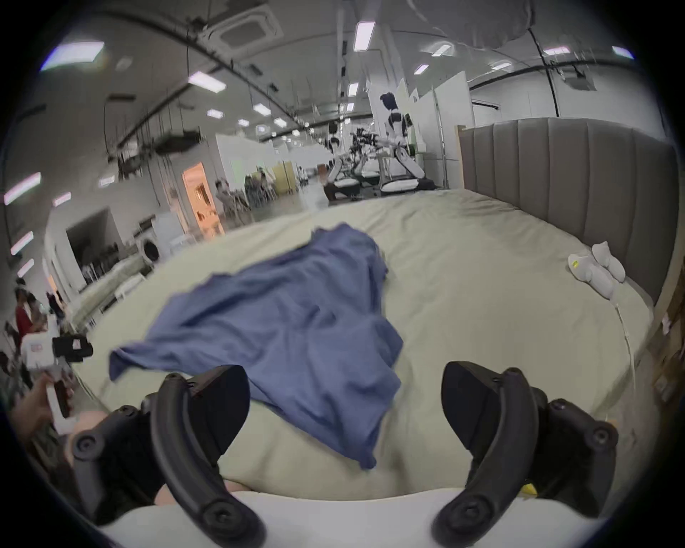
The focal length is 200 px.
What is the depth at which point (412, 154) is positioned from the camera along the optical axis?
2287 millimetres

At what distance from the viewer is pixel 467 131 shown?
0.729m

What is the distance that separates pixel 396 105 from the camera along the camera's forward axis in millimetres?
1941

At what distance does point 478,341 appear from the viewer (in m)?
0.208

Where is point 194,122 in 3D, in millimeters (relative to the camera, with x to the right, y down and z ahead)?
(-5680, -5825, 4950)

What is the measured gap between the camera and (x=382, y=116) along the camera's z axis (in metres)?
4.691

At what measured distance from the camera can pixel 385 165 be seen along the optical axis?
13.202ft

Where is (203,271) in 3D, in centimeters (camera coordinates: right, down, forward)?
(-50.4, -1.0, 62.8)

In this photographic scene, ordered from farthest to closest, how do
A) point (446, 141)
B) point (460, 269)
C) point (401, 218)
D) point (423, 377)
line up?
point (446, 141) > point (401, 218) > point (460, 269) > point (423, 377)

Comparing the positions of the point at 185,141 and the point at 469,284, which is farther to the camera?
the point at 185,141

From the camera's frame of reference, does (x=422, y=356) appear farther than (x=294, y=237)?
No

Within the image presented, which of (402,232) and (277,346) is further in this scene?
(402,232)

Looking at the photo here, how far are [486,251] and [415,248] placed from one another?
16.5 centimetres

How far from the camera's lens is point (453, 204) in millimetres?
721

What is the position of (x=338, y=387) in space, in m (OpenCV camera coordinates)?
(-0.004, 0.118, 0.191)

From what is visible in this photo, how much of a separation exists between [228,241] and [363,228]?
0.719 metres

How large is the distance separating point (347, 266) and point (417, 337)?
207 mm

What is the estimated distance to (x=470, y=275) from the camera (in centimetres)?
32.0

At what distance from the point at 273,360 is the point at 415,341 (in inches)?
7.37

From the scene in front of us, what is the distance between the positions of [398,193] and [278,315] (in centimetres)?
246.6

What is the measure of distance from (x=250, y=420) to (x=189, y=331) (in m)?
0.246

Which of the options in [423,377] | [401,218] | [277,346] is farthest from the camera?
[401,218]

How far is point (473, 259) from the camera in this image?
36.0 centimetres
